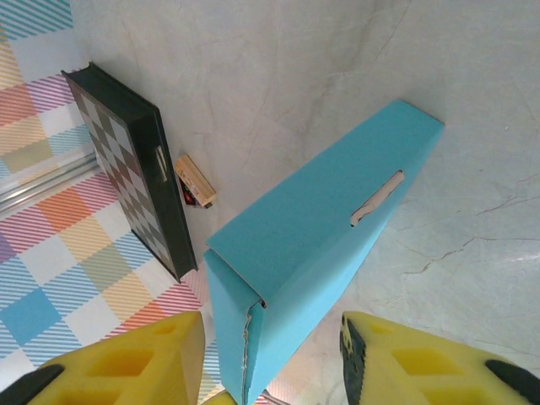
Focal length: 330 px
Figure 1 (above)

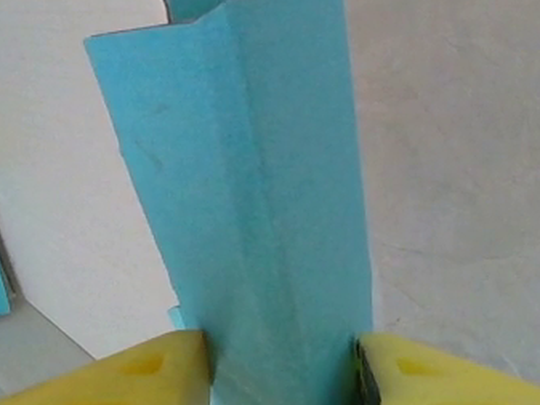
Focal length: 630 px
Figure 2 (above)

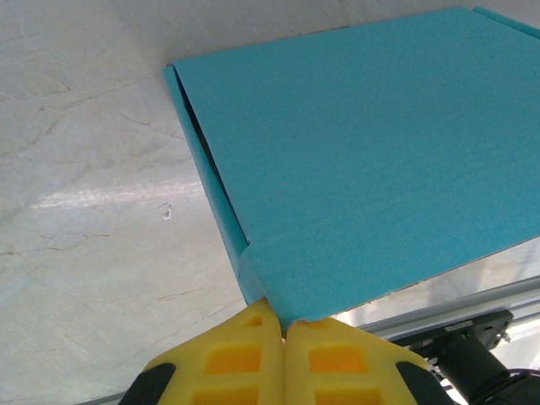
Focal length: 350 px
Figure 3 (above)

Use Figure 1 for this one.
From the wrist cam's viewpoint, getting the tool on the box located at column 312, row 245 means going up.
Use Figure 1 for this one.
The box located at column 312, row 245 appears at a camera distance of 4 inches.
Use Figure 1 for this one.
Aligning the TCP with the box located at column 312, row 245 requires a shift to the right.
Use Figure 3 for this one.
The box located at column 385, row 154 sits 3 inches from the gripper's fingertips.
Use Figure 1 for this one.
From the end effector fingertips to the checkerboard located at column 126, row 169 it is 17 inches.
